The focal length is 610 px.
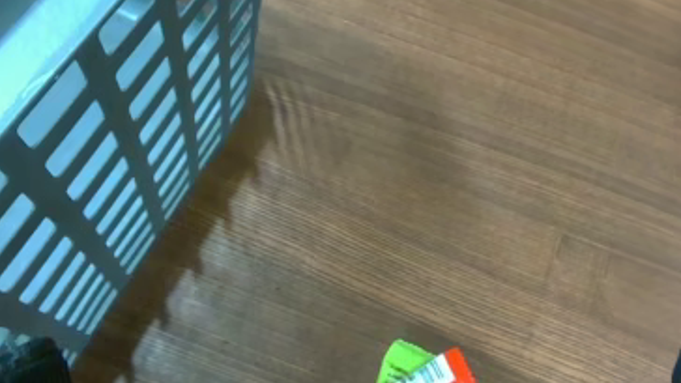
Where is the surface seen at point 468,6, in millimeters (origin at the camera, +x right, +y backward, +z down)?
(108, -498, -156)

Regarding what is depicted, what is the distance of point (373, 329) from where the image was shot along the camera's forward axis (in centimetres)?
39.3

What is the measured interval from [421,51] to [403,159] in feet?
0.322

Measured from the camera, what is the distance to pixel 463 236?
421 millimetres

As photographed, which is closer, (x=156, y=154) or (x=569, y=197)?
(x=156, y=154)

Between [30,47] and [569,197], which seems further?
[569,197]

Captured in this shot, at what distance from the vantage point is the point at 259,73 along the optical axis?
17.99 inches

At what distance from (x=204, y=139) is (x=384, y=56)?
18.0 centimetres

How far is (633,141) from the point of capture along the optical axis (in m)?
0.461

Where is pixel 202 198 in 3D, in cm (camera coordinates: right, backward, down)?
(-9.2, -41.7, 0.5)

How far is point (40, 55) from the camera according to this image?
156 mm

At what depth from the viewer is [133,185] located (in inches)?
10.76

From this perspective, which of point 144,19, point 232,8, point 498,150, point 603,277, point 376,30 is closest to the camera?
point 144,19

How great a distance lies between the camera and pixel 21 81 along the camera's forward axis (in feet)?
0.499

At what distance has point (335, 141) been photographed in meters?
0.441

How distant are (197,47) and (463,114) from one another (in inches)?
9.85

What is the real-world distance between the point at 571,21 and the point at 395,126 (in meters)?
0.191

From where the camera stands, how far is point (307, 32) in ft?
1.557

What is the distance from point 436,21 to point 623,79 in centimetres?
16.2

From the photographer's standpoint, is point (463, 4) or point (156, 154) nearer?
point (156, 154)

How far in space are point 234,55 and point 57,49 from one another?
0.167 m

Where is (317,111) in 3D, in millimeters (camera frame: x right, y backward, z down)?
(-17, -448, -60)

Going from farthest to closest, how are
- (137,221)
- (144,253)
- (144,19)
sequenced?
1. (144,253)
2. (137,221)
3. (144,19)
